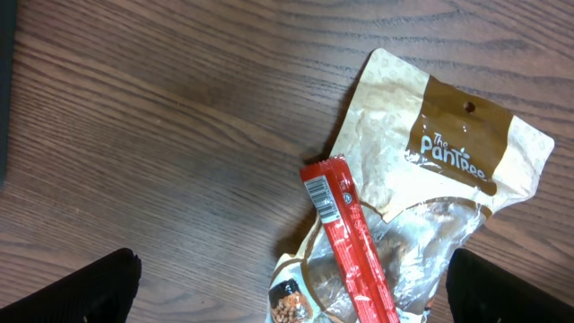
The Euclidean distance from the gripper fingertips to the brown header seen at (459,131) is 16.1 cm.
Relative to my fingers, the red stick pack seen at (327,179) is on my right.
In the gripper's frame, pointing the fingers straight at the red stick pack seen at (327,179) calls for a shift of 2.8 cm right and 2.7 cm down.
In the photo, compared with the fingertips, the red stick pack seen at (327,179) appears higher.
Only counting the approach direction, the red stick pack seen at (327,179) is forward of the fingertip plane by 10.5 cm.
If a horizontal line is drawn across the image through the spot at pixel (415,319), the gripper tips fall above it.
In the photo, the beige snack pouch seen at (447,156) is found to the right of the gripper.
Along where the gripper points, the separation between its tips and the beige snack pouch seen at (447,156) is 10.3 cm.
